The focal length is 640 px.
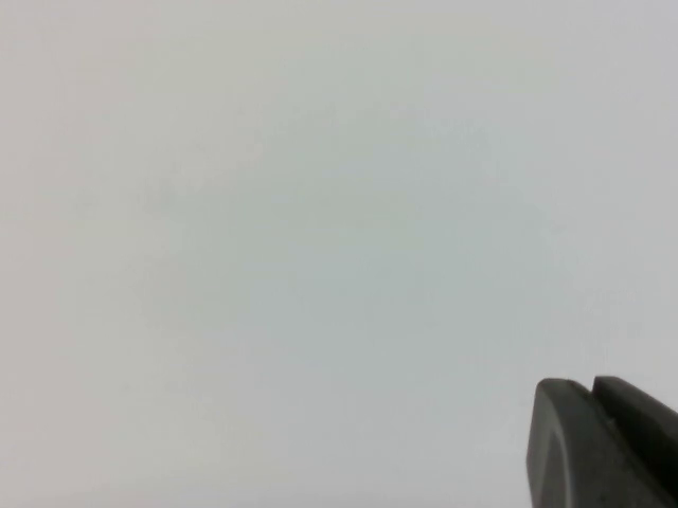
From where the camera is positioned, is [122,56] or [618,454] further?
[122,56]

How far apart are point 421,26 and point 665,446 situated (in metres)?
0.291

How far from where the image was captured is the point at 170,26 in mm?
345

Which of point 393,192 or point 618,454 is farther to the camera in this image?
point 393,192

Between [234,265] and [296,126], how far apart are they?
0.284 feet

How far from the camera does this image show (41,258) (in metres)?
0.377

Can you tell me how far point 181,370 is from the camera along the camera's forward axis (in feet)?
1.265

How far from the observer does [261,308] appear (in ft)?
1.225

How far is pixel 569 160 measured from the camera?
1.129 ft

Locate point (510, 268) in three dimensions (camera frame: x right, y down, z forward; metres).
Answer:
(0.097, 0.003, 0.357)

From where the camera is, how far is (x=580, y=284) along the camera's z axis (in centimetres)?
35.7

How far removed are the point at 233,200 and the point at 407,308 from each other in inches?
4.59

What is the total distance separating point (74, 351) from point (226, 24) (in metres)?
0.211

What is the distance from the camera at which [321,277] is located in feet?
1.203

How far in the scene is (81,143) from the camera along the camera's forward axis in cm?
36.1

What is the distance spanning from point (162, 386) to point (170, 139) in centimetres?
14.8

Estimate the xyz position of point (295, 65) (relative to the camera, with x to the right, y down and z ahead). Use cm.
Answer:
(-2.2, -10.6, 34.4)

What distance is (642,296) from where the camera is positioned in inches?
14.01

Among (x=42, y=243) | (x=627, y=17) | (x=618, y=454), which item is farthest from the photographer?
(x=42, y=243)

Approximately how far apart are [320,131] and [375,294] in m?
0.097

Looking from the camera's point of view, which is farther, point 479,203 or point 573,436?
point 479,203

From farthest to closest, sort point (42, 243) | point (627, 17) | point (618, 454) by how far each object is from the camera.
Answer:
1. point (42, 243)
2. point (627, 17)
3. point (618, 454)

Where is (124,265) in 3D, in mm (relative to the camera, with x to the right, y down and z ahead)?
(-123, 1, 374)
